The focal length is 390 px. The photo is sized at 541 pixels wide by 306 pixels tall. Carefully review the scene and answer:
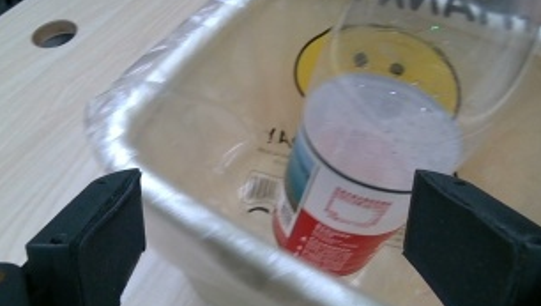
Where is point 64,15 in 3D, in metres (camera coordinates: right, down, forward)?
(-0.236, -0.158, 0.432)

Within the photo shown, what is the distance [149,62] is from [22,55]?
0.32 metres

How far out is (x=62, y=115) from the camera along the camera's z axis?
33.9cm

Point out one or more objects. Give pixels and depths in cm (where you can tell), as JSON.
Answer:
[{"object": "lined bin", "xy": [135, 153], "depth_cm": 13.4}, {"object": "bottle", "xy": [365, 183]}]

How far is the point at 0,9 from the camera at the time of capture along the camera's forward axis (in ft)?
4.73

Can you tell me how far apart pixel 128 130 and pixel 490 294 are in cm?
11.9

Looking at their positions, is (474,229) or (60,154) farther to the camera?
(60,154)

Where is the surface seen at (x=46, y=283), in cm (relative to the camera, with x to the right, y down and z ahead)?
(-3.9, 2.3, 6.2)

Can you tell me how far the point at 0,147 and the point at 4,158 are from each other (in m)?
0.01

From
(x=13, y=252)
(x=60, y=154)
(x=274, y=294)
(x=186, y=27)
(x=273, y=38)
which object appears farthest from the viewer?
(x=60, y=154)

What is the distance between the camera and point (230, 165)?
0.938ft

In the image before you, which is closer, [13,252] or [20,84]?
[13,252]

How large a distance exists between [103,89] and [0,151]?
10.4cm

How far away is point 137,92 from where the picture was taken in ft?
0.48

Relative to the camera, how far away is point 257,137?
287mm

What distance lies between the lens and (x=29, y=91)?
1.174 feet

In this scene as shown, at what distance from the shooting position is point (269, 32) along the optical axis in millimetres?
222

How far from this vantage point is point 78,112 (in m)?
0.34
